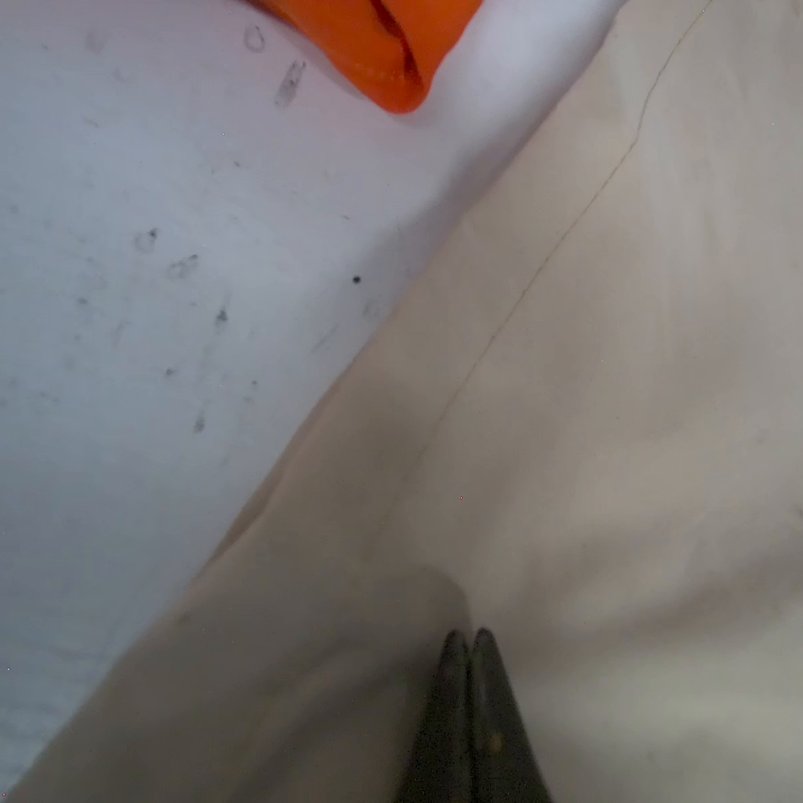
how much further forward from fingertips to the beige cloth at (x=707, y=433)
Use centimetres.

Approx. 3.3 centimetres.

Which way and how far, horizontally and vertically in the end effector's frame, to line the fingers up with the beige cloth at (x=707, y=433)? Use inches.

Right by 2.4 inches, then up by 1.2 inches.

